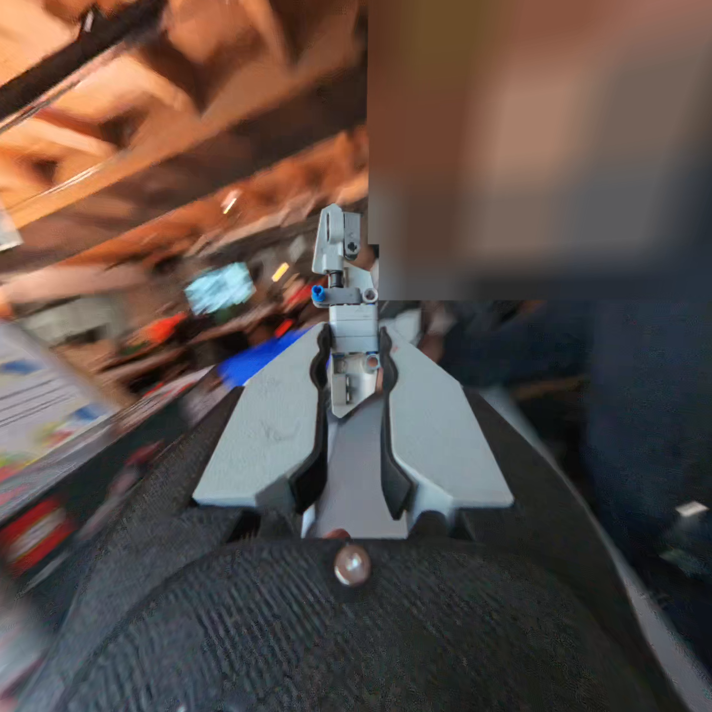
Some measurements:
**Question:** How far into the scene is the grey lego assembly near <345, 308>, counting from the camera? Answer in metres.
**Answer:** 0.14 meters

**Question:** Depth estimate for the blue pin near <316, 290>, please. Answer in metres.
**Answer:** 0.14 meters

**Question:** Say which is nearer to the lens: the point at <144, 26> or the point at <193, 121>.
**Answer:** The point at <144, 26>

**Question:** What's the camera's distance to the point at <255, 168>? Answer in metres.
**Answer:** 3.92 meters

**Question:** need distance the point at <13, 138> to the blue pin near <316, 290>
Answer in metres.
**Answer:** 5.56 meters

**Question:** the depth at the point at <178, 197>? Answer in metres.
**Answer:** 4.15 meters

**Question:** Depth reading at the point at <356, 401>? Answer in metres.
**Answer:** 0.14 meters

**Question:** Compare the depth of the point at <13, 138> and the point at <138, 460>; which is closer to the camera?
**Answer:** The point at <138, 460>

